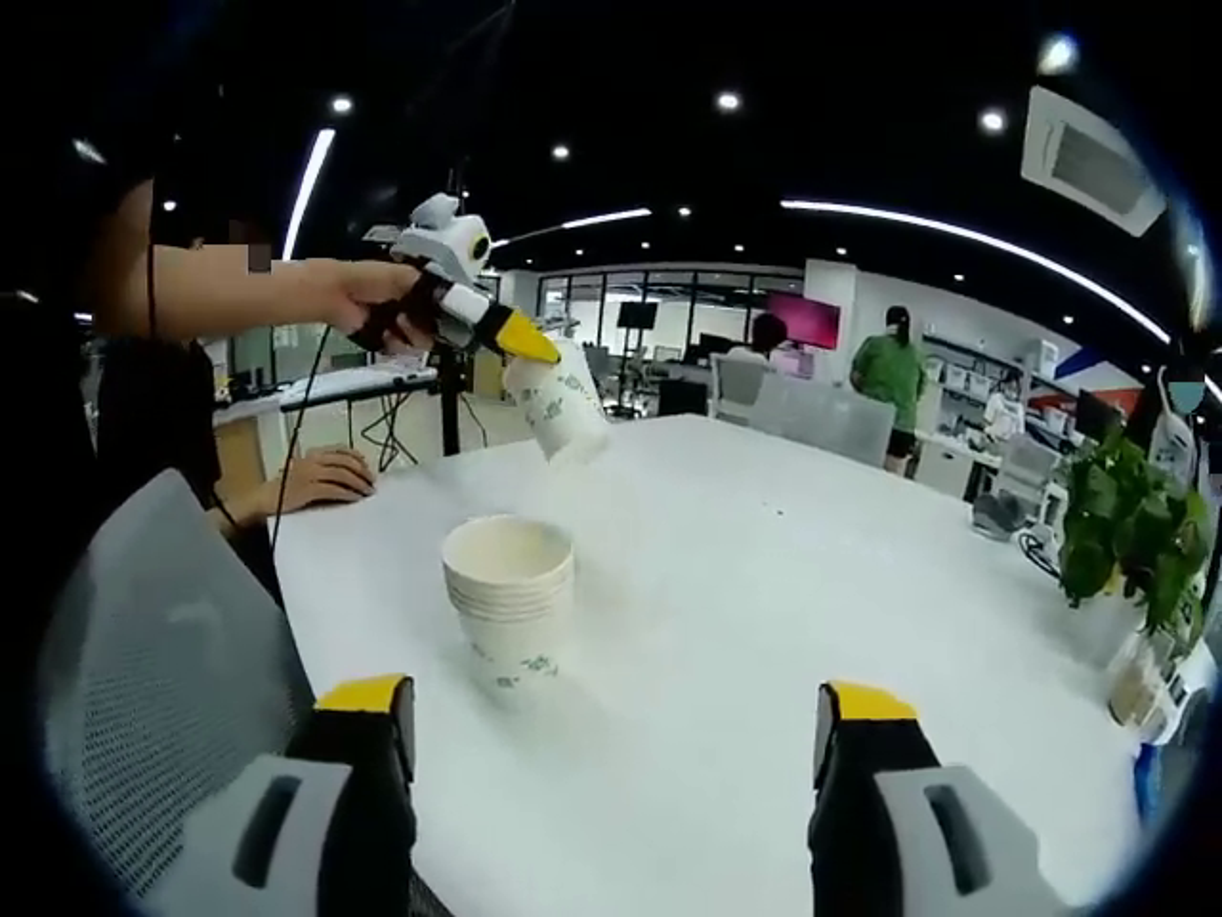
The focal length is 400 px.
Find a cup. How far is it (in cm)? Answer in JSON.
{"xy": [558, 400], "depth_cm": 28.8}
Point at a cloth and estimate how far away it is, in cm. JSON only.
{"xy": [888, 371], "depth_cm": 184.3}
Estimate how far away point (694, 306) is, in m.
4.828
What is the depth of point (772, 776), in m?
0.183
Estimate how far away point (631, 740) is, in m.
0.211
